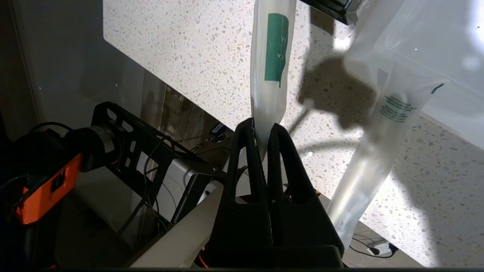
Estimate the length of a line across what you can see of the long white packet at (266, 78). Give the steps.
Actual size ~ 1.9 cm
Opposite edges: (250, 77), (287, 80)
Apparent size = sqrt((287 - 250)**2 + (80 - 77)**2) = 37 px
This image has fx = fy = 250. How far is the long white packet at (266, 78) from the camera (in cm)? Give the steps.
Depth = focal length * actual size / apparent size = 250 * 1.9 / 37 = 12.8 cm
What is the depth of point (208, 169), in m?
0.49
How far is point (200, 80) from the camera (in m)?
0.31
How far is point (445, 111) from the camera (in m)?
0.19
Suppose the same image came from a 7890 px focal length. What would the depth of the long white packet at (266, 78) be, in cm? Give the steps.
Depth = focal length * actual size / apparent size = 7890 * 1.9 / 37 = 405.2 cm
